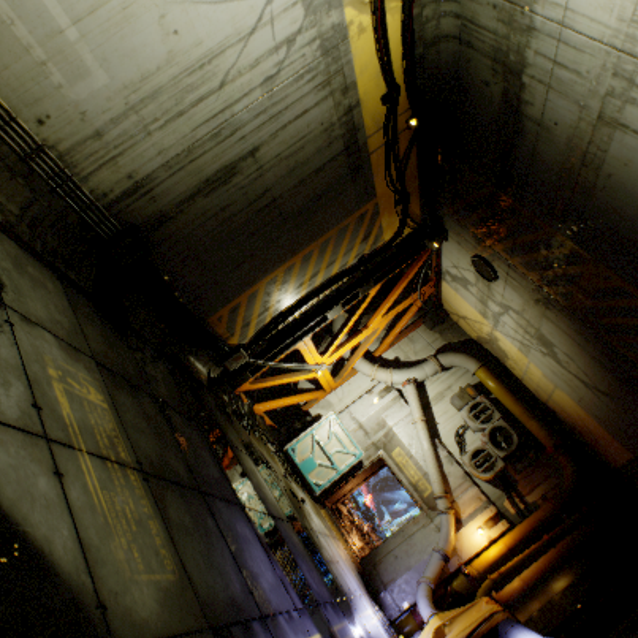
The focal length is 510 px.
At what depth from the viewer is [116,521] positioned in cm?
403

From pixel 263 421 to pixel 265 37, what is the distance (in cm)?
1131

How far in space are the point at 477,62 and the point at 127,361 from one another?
721cm

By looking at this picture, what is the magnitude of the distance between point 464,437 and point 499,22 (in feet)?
39.7

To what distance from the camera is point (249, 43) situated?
249 inches

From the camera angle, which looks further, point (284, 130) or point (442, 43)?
point (442, 43)

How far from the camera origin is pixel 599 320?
34.4 feet

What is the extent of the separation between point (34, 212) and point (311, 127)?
4.46 m

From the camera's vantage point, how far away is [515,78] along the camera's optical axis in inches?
305

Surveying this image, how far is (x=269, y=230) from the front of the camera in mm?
9413

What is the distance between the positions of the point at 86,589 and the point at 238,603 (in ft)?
8.34

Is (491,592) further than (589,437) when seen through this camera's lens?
No

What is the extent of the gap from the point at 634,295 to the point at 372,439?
9466 mm

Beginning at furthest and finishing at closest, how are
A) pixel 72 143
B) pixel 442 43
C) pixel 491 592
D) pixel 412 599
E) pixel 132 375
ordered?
pixel 412 599 → pixel 491 592 → pixel 442 43 → pixel 132 375 → pixel 72 143

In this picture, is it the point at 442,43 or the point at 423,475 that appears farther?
the point at 423,475

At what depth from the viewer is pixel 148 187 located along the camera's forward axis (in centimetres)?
704

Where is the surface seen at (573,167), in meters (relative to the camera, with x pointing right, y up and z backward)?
(3.91, 2.41, -8.09)

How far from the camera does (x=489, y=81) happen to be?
8.24 meters

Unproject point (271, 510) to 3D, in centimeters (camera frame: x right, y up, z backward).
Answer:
(-92, -340, -955)

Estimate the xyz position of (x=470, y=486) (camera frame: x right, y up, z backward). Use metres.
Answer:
(4.20, -4.63, -15.50)

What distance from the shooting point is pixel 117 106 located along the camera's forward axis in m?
5.88

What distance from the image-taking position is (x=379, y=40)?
24.6 ft

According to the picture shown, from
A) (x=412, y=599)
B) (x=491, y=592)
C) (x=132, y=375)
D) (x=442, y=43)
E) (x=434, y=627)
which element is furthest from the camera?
(x=412, y=599)
